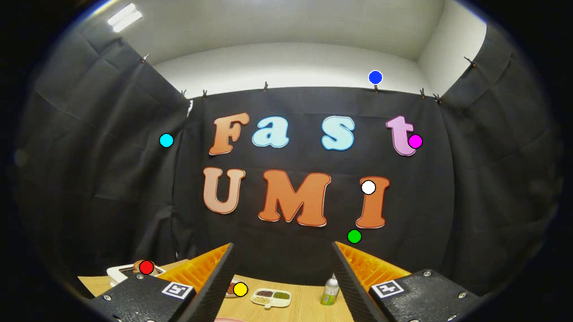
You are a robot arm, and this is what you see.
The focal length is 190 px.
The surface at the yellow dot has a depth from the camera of 620 millimetres.
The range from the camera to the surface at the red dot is 343 millimetres.
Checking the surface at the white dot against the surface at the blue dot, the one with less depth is the surface at the white dot.
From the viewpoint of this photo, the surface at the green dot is 840 millimetres away.
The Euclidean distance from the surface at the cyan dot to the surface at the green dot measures 1514 millimetres.
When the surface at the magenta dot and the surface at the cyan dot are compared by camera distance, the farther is the surface at the cyan dot.
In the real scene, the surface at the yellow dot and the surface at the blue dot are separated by 2381 millimetres, point to point.
